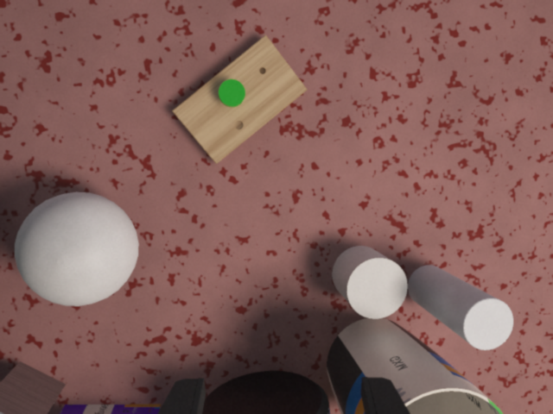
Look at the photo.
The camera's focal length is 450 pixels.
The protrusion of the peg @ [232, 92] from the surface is 8 mm.
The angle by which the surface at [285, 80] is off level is 0 deg.
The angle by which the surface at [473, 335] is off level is 0 deg.
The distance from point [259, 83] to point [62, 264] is 159 mm.
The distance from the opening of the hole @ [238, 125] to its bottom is 3 mm.
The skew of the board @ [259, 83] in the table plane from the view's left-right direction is 39 deg.
